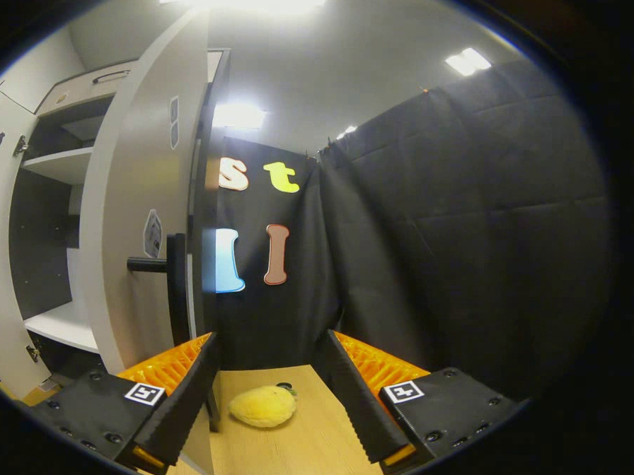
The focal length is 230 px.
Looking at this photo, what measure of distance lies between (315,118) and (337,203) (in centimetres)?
83.8

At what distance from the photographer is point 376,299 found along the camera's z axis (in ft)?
3.078

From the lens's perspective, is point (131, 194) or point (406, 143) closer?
point (131, 194)

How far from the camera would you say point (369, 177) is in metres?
1.056

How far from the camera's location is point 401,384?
0.075 meters

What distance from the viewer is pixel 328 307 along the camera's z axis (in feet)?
3.658

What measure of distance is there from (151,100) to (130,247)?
0.114 m

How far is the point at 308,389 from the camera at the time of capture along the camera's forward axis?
0.687m

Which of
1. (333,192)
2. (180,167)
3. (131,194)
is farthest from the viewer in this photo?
(333,192)

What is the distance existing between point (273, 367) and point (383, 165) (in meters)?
1.197

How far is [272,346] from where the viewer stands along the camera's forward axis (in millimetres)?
945

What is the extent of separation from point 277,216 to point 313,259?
320 mm

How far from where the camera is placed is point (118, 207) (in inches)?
3.13

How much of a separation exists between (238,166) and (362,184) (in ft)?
2.066

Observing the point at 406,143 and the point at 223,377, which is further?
the point at 406,143

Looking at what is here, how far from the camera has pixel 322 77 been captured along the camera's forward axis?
1.270m

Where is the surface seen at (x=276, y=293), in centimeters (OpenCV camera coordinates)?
(-18.2, 29.8, 100.9)

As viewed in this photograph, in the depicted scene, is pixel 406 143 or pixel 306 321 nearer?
pixel 406 143

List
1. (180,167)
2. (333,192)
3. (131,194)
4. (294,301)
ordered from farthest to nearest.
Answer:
(333,192)
(294,301)
(180,167)
(131,194)

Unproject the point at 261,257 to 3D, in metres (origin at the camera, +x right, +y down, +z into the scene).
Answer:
(-0.246, 0.103, 0.983)

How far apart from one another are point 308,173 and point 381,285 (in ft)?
2.963

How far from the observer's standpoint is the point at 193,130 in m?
0.260

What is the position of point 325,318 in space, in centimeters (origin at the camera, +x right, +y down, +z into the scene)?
(5.8, 47.1, 110.1)
